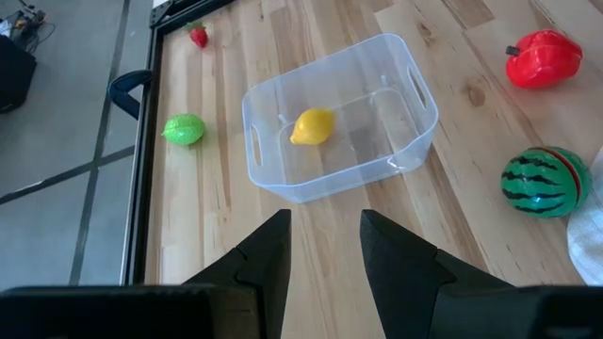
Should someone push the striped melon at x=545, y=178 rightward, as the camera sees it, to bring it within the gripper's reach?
No.
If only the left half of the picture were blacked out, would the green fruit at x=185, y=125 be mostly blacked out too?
Yes.
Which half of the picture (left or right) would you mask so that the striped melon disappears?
Right.
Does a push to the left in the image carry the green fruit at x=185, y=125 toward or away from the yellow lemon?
Away from.
